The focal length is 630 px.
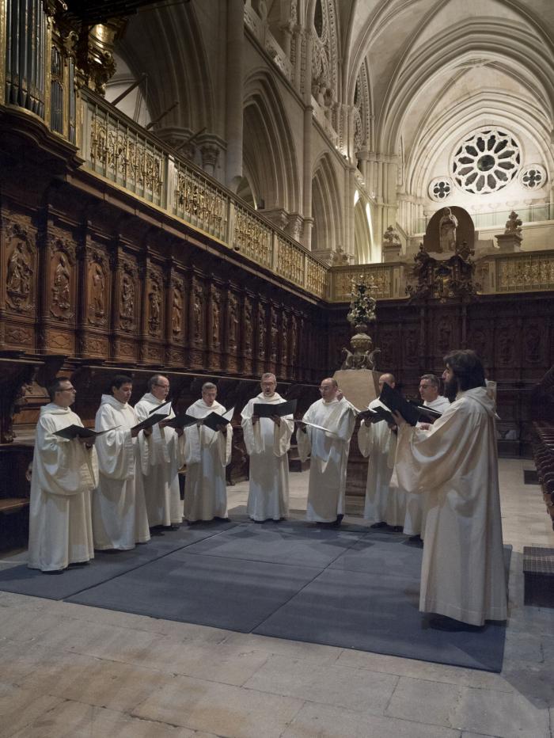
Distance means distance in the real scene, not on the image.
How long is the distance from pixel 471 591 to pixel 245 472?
7.77 metres

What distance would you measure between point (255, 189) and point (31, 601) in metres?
18.3

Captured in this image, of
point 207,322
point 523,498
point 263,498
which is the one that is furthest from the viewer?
point 207,322

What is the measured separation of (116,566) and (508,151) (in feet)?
115

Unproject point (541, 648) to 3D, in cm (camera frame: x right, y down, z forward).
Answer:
(159, 168, 380)

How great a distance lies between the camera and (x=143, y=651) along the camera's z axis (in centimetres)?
368

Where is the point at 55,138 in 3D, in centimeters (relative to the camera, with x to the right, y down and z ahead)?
(-228, -236, 648)

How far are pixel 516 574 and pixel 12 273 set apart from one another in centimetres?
588

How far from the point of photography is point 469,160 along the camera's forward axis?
35.3 meters

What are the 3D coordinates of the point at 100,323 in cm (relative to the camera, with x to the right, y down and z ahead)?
(-234, -61, 841)

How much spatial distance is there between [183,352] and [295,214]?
34.0ft

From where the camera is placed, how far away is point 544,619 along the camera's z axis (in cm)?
434

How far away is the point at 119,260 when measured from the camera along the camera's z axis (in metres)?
8.73

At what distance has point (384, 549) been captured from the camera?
6.32 m

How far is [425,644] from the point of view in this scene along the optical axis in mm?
3855

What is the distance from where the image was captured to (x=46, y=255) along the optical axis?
24.1 ft

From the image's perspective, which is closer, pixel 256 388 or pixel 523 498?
pixel 523 498

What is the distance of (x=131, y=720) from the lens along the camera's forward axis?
9.53ft

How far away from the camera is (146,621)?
4160mm

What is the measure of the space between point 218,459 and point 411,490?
3.65m

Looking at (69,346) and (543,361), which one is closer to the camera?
(69,346)

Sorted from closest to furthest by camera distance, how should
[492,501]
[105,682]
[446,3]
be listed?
[105,682] → [492,501] → [446,3]

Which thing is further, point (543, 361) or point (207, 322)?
point (543, 361)
